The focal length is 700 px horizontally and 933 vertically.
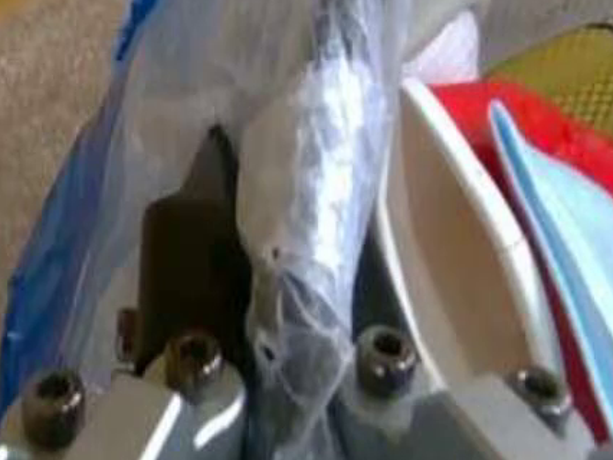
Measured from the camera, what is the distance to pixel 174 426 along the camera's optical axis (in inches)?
3.39

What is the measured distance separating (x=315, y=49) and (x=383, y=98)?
0.012m

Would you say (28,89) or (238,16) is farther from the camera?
(28,89)

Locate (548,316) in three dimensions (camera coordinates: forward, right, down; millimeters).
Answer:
(146, 46, 12)

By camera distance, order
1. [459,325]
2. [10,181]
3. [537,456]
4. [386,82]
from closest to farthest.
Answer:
[537,456], [386,82], [459,325], [10,181]

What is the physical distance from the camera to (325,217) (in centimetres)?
10.4

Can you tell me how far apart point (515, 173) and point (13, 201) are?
1.044 ft

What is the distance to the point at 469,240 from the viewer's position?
0.148 meters

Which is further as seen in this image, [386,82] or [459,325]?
[459,325]

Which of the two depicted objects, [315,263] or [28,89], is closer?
[315,263]

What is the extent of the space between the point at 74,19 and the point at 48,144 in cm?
7.5

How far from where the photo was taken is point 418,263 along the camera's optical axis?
0.150m

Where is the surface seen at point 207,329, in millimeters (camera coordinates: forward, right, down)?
(106, -15, 11)

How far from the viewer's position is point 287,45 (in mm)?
117

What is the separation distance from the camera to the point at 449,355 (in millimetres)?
145

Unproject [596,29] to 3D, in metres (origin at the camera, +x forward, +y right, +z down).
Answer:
(0.198, 0.074, -0.040)

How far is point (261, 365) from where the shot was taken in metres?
0.102

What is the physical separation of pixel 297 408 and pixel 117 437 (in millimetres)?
28

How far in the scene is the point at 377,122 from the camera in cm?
11.4

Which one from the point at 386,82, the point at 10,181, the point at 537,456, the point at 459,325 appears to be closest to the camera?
the point at 537,456

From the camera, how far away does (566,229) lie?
151mm

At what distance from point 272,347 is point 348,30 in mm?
40

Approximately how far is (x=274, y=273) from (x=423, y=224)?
0.057m
